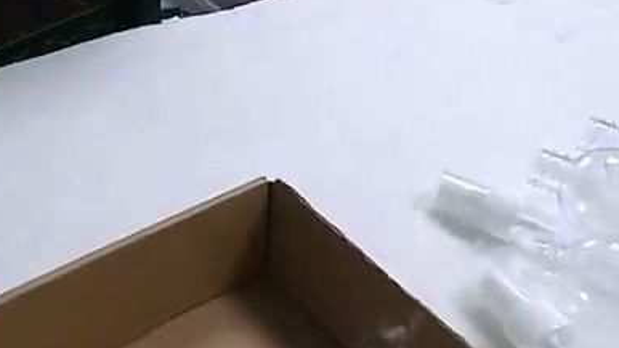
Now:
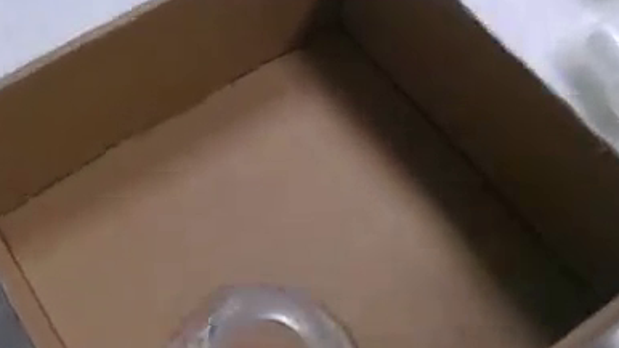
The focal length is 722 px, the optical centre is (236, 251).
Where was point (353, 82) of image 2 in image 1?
[281, 318]
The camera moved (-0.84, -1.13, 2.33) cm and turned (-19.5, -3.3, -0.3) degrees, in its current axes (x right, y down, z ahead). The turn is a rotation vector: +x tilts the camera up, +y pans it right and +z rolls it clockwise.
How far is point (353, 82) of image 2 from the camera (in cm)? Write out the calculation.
In image 1: (281, 318)
Lens distortion: small
With the camera's turn undone = (281, 318) rotated by (19.5, 3.3, 0.3) degrees = (325, 68)
Shift in x = 325 - 353 = -28 px
Pixels from centre = 325 - 236 = 89 px
Depth = (focal length * move right - pixels from centre * move ahead) / shift = (722 * (-0.84) - 89 * 2.33) / (-28) = (-606.48 - 207.37) / (-28) = -813.85 / (-28) = 29.1 cm
